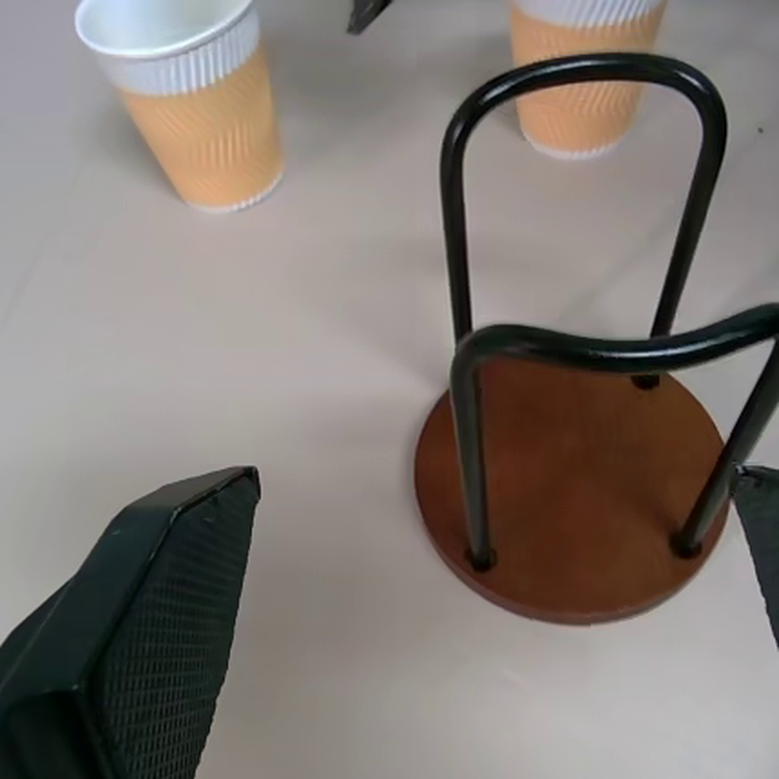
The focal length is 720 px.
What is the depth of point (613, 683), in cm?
22.0
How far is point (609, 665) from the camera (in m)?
0.22
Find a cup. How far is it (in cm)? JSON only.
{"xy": [185, 62], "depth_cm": 27.5}
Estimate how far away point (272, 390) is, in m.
0.29
